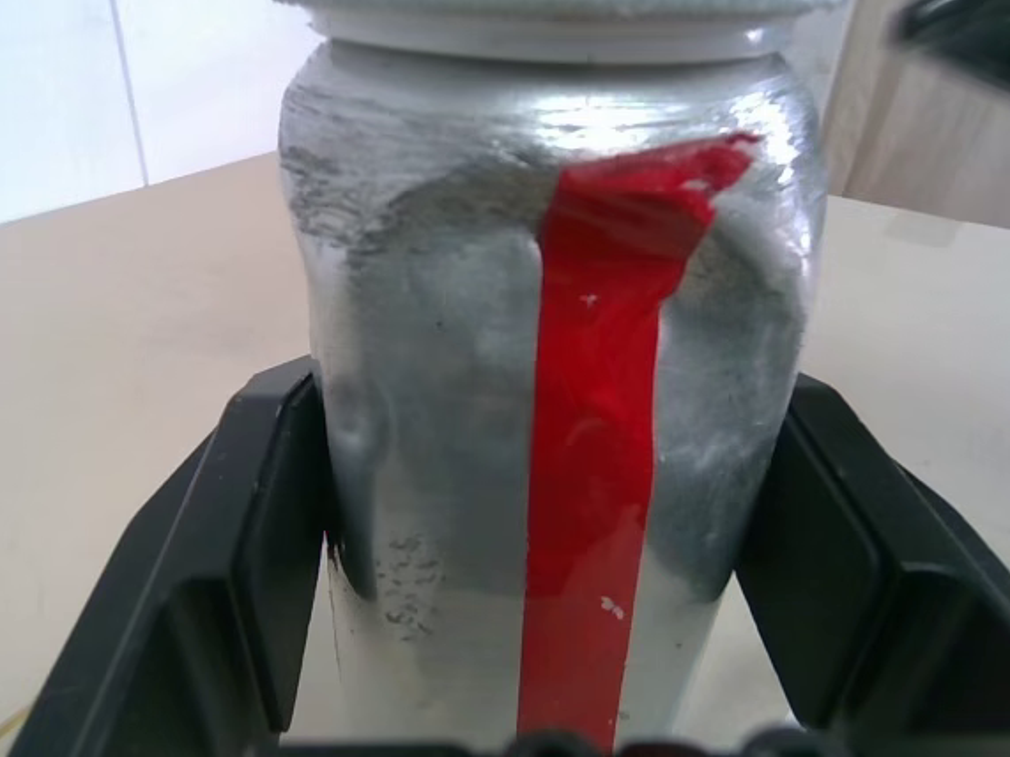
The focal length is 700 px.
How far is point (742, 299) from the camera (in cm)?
6.1
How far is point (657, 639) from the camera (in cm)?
7.7
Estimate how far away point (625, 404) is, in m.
0.060
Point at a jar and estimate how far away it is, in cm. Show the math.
Location: (466, 439)
Opposite edges: (312, 328), (803, 328)
Span in pixels = 803 - 312 = 491 px
Real span ≈ 4.6 cm
Depth = focal length * real span / span in pixels = 700 * 4.6 / 491 = 6.6 cm
